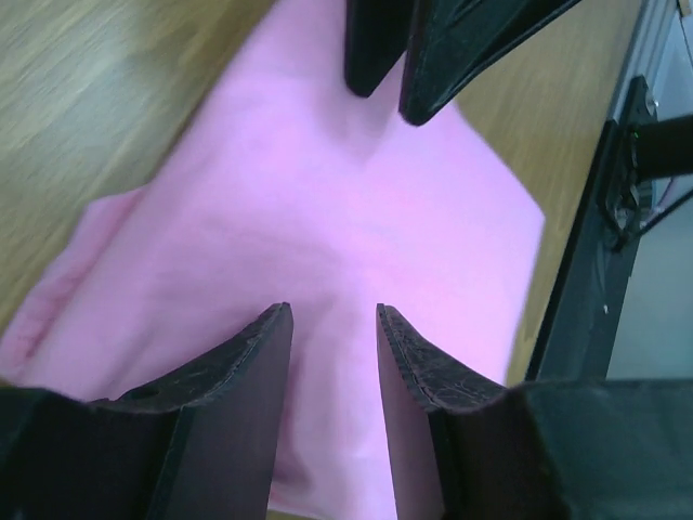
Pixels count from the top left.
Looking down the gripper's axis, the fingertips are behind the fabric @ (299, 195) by 2 in.
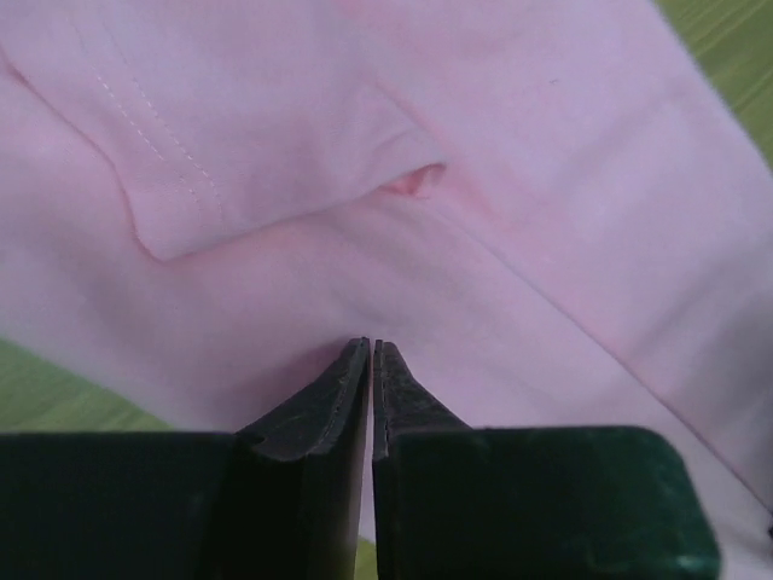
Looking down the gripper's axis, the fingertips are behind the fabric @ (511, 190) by 2 in.
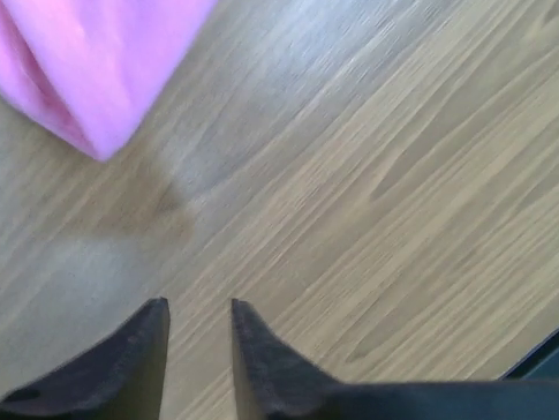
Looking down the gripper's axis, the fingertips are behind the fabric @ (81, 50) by 2 in.
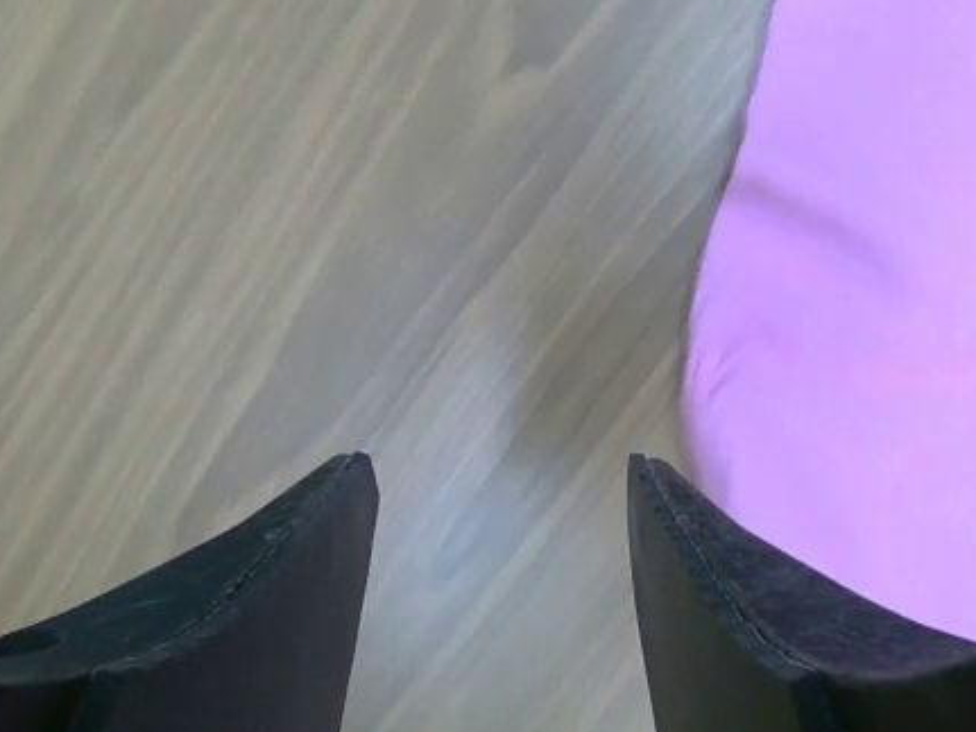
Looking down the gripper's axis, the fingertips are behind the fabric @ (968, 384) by 3 in.
